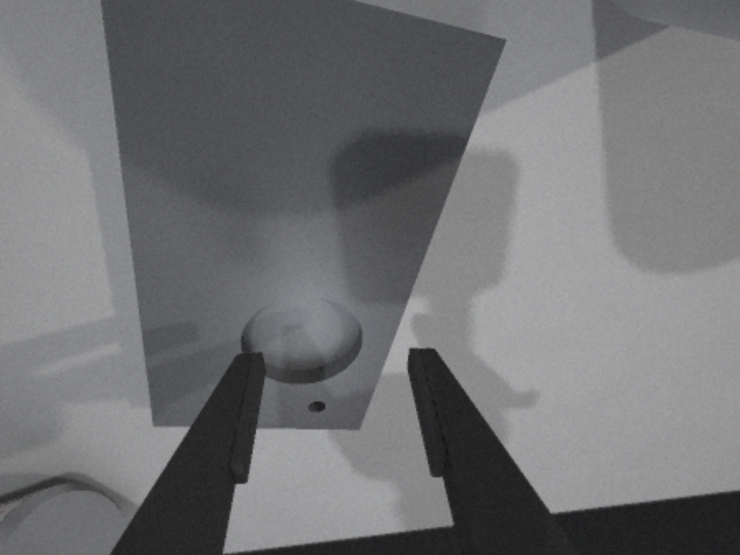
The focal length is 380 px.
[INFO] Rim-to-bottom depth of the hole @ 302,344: 0.6 centimeters
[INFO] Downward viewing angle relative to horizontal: 53°
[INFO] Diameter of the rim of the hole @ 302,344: 3.9 centimeters
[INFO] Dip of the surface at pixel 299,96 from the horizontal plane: 0°
